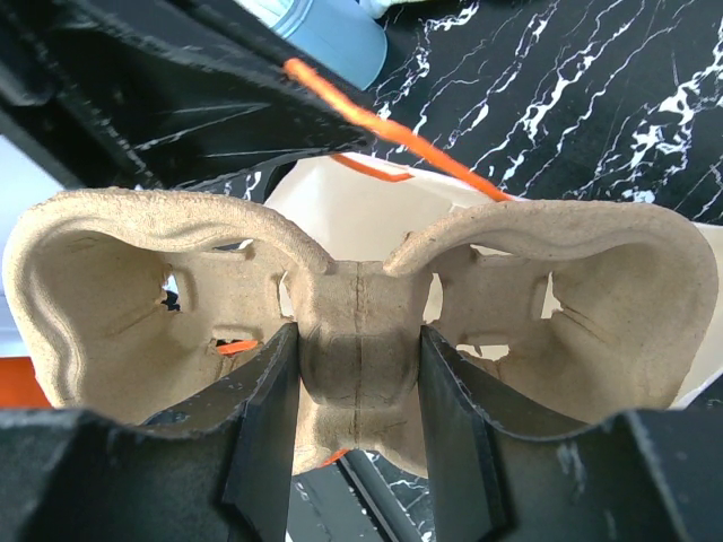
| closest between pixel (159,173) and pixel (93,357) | pixel (93,357) |
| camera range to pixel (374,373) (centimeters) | 13.1 |
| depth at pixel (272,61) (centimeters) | 14.0 |
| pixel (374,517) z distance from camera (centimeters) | 49.6 |
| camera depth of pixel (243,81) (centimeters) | 13.6 |
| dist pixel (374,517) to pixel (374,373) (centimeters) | 43.9 |
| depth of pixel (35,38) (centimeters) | 11.5 |
